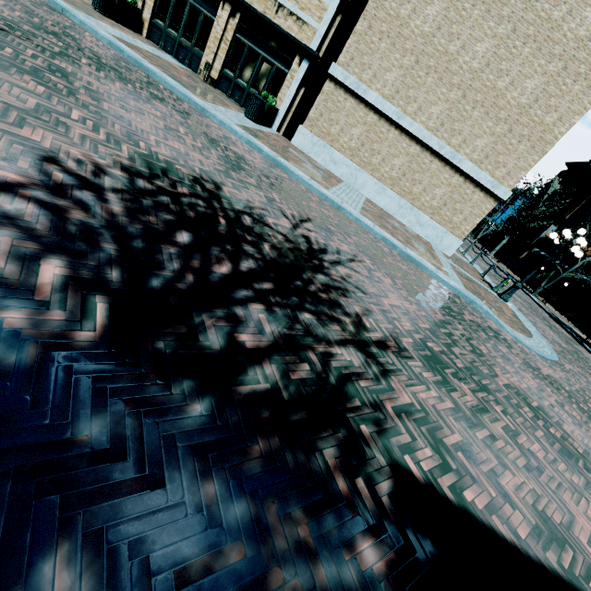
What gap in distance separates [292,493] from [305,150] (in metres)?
14.6

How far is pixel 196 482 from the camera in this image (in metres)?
1.61

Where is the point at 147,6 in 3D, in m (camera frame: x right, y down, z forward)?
(-6.69, -13.02, 13.34)

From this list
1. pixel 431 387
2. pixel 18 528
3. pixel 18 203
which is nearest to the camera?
pixel 18 528

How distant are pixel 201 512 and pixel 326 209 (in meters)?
7.67

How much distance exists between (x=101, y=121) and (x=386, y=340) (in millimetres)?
5334

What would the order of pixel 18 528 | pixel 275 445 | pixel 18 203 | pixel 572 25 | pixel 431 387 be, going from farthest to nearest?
pixel 572 25, pixel 431 387, pixel 18 203, pixel 275 445, pixel 18 528

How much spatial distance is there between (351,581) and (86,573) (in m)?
1.34

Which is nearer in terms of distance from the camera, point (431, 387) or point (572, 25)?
point (431, 387)

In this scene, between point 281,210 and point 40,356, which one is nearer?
point 40,356

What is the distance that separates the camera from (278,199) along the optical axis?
638 centimetres

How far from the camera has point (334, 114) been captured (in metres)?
13.2

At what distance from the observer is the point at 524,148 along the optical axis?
12.0m

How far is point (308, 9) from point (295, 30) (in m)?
0.83

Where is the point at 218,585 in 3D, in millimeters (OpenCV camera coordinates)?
(-352, 1326, 1350)

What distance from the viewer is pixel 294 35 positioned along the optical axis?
40.6 feet

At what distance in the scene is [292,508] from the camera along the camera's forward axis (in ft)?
5.83

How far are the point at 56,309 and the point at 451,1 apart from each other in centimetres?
1579

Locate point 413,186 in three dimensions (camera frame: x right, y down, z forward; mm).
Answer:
(5398, -4974, 13547)

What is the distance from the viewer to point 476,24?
1088cm

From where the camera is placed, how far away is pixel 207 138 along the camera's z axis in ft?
22.9

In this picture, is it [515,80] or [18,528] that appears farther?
[515,80]

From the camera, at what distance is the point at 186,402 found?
6.27 ft
